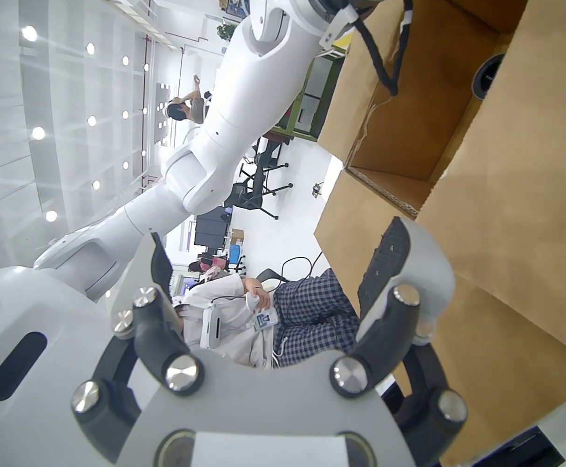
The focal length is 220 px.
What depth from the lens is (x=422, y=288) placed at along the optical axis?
76mm

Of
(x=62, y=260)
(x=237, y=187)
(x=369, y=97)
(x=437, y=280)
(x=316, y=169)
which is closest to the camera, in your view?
(x=437, y=280)

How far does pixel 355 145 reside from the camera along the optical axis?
1.005 feet

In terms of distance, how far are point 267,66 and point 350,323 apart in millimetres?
766

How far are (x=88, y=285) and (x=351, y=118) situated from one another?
50.0 centimetres

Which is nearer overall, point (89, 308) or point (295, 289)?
point (89, 308)

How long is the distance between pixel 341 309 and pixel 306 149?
185.5 centimetres

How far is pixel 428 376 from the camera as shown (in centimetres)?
7.4

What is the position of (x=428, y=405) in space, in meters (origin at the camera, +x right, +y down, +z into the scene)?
(0.044, 0.052, 0.066)

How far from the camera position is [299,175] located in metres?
2.392

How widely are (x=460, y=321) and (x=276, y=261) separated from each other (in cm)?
264.0

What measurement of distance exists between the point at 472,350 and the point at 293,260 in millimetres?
2151

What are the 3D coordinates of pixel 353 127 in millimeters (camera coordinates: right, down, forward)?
(100, -152, 308)

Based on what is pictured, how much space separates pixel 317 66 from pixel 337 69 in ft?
0.501

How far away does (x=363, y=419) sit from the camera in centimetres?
5.3

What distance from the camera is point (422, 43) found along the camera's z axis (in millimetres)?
244

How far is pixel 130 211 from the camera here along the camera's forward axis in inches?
14.27

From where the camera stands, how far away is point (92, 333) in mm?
259

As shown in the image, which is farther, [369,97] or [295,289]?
[295,289]

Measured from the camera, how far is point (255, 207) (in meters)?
2.828

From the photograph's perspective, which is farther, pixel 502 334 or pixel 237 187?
pixel 237 187

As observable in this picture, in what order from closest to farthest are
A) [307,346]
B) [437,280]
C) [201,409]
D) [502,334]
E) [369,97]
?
[201,409] < [437,280] < [502,334] < [369,97] < [307,346]

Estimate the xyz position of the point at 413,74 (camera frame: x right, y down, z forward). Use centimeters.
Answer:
(16.7, -20.3, 26.3)
